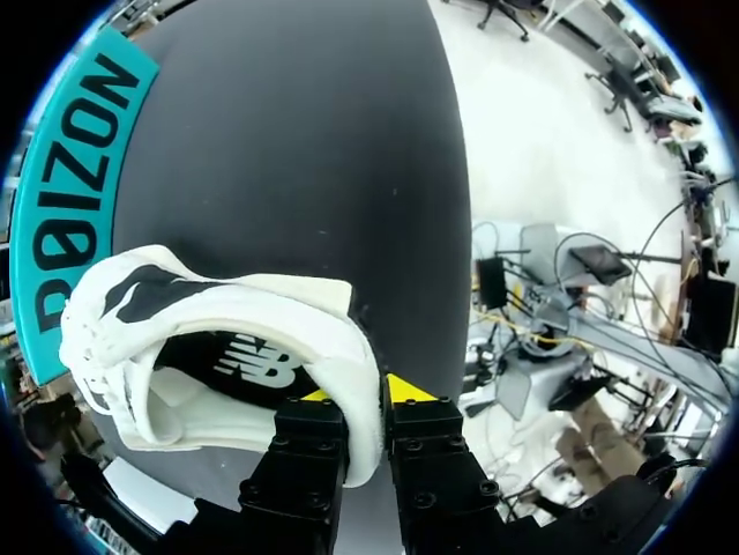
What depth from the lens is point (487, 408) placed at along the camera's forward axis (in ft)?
3.449

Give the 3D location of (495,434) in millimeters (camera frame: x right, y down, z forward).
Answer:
(736, 880, 1092)

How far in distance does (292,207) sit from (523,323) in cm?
96.4

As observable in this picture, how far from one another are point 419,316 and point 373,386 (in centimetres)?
10.1

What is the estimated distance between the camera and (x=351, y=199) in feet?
0.585

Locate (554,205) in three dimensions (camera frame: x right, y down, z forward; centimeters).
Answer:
(97.2, -41.4, 96.6)

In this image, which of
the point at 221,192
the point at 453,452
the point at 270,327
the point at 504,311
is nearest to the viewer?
the point at 453,452

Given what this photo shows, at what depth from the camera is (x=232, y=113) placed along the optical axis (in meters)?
0.160

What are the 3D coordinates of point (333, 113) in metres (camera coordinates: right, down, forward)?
(-0.031, -0.143, 0.168)

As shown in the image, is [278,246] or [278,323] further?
[278,246]

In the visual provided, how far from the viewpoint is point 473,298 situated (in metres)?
0.853

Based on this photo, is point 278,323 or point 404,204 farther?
point 404,204

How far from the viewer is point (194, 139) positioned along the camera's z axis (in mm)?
160

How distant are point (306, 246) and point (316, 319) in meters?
0.097

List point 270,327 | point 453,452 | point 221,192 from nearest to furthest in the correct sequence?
point 453,452, point 270,327, point 221,192

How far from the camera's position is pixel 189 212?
0.557 ft

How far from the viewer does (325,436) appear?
0.248 feet

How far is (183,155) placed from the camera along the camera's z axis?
0.161 m

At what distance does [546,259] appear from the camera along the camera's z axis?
2.200 ft

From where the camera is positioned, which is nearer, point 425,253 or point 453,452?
point 453,452

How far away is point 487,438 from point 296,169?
154.5 centimetres

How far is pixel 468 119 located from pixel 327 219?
44.72 inches

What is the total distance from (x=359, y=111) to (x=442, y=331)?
0.199 meters
